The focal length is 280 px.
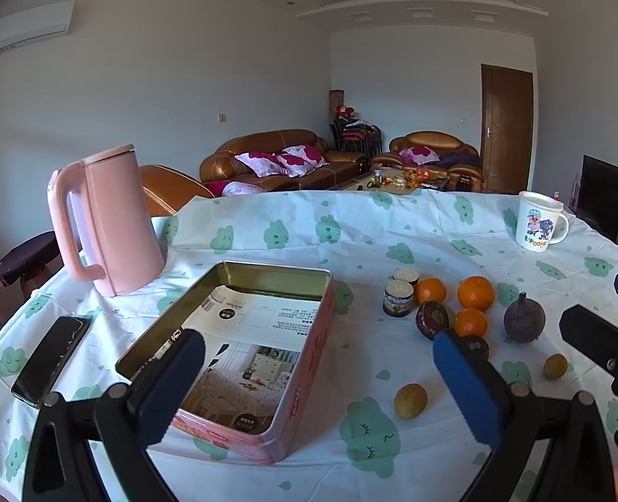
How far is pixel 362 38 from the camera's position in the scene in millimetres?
3648

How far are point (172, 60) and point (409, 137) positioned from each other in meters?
3.354

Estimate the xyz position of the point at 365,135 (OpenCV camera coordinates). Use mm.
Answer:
(849, -1759, 3889)

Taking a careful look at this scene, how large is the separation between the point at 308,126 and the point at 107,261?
4.118m

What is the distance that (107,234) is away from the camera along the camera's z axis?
0.319 metres

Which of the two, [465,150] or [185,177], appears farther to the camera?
[465,150]

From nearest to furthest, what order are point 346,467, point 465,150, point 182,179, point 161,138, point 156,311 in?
point 346,467, point 156,311, point 182,179, point 161,138, point 465,150

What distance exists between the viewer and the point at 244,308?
321 millimetres

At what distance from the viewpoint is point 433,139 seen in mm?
3528

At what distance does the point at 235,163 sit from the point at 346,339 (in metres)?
2.546

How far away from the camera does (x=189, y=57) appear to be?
82.85 inches

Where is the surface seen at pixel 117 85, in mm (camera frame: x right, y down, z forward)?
(-1660, -1422, 1621)

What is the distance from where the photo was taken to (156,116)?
205.1 centimetres

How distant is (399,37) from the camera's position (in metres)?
3.352

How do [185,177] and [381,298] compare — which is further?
[185,177]

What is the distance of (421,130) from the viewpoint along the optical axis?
3874 mm

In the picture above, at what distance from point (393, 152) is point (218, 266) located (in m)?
3.947

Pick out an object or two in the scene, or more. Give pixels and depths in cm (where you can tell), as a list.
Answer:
- open pink tin box (313, 350): 21.7 cm
- phone (51, 358)
- pink kettle (104, 220): 31.2 cm
- cartoon mug (537, 221): 37.0 cm
- purple mangosteen (524, 318): 20.9 cm
